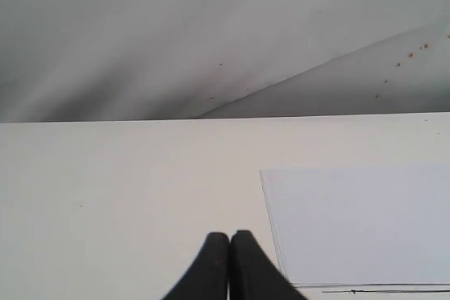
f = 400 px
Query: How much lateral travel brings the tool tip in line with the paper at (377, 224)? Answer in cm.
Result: Right by 16.8 cm.
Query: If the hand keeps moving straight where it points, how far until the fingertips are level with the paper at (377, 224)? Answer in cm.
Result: 29.7 cm.
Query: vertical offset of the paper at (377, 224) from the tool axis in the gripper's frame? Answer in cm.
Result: Down by 14.2 cm.
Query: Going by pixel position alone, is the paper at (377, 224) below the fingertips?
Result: No.
